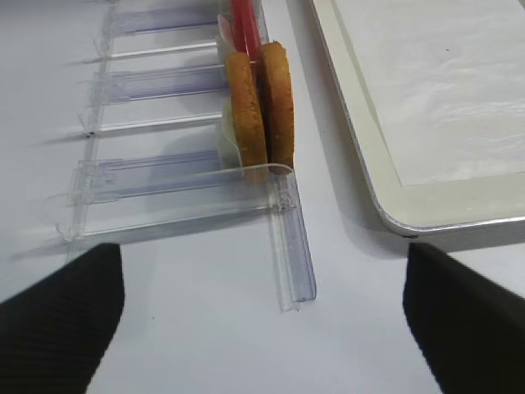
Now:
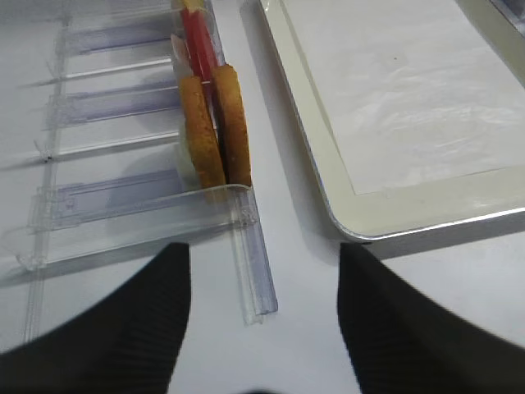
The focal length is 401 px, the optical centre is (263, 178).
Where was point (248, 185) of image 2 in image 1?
[291, 167]
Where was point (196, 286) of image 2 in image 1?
[231, 268]
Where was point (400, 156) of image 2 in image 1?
[451, 149]
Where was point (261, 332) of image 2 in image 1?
[296, 319]
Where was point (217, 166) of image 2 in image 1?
[261, 143]
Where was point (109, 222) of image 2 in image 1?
[147, 198]
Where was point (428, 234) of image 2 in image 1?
[480, 230]
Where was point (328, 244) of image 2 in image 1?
[369, 234]
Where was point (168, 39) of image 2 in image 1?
[214, 23]
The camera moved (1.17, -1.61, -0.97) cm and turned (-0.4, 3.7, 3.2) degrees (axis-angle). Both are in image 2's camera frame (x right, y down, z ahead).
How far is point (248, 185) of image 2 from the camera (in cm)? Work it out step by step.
Same point in image 1: (291, 167)
Lens distortion: small
Without the rotation = (291, 167) rotated by (0.4, -3.7, -3.2) degrees = (264, 163)
Shift in y = 163 - 185 = -22 px
Pixels from centre = 163 - 178 = -15 px
Depth = (focal length * move down - pixels from centre * move ahead) / shift = (401 * (-1.61) - (-15) * (-0.97)) / (-22) = (-645.61 - 14.55) / (-22) = -660.16 / (-22) = 30.0 cm
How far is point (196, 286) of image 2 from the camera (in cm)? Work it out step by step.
Same point in image 1: (231, 268)
Lens distortion: small
Without the rotation = (231, 268) rotated by (0.4, -3.7, -3.2) degrees = (210, 268)
Shift in y = 268 - 286 = -18 px
Pixels from centre = 268 - 178 = 90 px
Depth = (focal length * move down - pixels from centre * move ahead) / shift = (401 * (-1.61) - 90 * (-0.97)) / (-18) = (-645.61 - (-87.3)) / (-18) = -558.31 / (-18) = 31.0 cm
